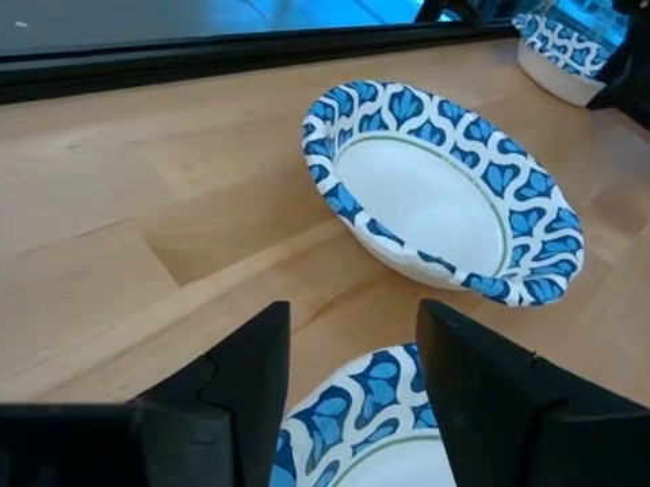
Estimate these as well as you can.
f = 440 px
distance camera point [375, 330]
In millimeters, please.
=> 219 mm
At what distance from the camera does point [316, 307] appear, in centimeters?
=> 21.4 cm
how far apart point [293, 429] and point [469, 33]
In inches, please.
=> 21.9 in
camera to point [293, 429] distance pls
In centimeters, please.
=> 12.9 cm
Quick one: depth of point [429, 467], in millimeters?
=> 175 mm
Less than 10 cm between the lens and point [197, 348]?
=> no
